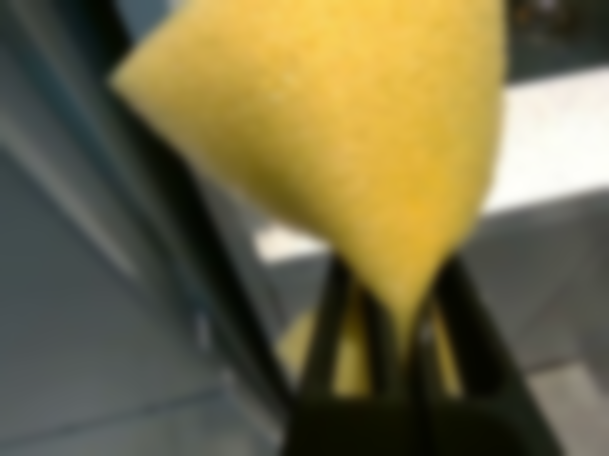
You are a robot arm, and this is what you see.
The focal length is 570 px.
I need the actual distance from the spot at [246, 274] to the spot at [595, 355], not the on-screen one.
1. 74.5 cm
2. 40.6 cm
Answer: 1
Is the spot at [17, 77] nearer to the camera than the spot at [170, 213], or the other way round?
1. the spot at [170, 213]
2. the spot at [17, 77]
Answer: 2
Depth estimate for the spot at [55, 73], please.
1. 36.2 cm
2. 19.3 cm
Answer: 2
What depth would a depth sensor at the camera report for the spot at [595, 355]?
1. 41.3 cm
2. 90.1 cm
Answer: 2
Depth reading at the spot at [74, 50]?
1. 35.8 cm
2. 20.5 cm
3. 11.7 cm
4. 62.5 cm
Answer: 2
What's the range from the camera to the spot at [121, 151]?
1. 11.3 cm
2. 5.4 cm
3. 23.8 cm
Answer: 3
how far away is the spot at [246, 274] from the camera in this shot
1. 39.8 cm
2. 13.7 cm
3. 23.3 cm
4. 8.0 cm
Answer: 1
